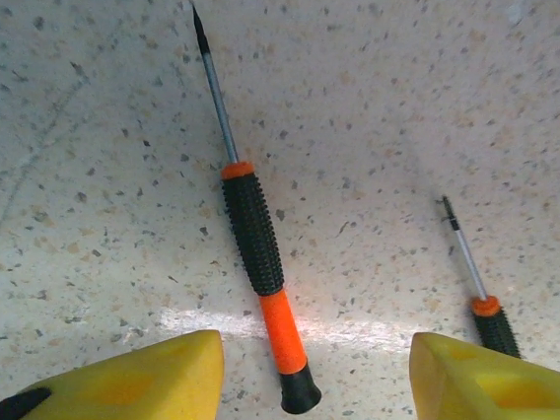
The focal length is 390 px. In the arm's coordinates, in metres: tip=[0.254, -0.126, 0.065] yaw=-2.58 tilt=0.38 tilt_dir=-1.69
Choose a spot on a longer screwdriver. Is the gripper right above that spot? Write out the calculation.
Longer screwdriver: pixel (252, 226)
Going straight down, the gripper lands at: (285, 285)
Error right in the image ~ -0.011 m
Error up in the image ~ 0.022 m
Image right, in the arm's axes = (cos(yaw), sin(yaw)) = (cos(-2.58), sin(-2.58)) = (-0.846, -0.533)
Image up, in the arm's axes = (-sin(yaw), cos(yaw)) = (0.533, -0.846)
Move = error right * image right + error up * image up = -0.011 * (-0.846, -0.533) + 0.022 * (0.533, -0.846) = (0.021, -0.013) m
Target = tip + move = (0.254, -0.126) + (0.021, -0.013) = (0.275, -0.139) m
Distance to move = sqrt(0.021**2 + (-0.013)**2) = 0.025 m
Lined up (within 0.02 m)? 0.025 >= 0.02, so no
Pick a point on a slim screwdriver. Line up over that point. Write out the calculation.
Slim screwdriver: pixel (491, 320)
Going straight down, the gripper lands at: (285, 285)
Error right in the image ~ 0.085 m
Error up in the image ~ -0.022 m
Image right, in the arm's axes = (cos(yaw), sin(yaw)) = (cos(-2.58), sin(-2.58)) = (-0.846, -0.533)
Image up, in the arm's axes = (-sin(yaw), cos(yaw)) = (0.533, -0.846)
Move = error right * image right + error up * image up = 0.085 * (-0.846, -0.533) + (-0.022) * (0.533, -0.846) = (-0.084, -0.027) m
Target = tip + move = (0.254, -0.126) + (-0.084, -0.027) = (0.170, -0.153) m
Distance to move = sqrt((-0.084)**2 + (-0.027)**2) = 0.088 m
Lined up already (within 0.02 m)? 0.088 >= 0.02, so no
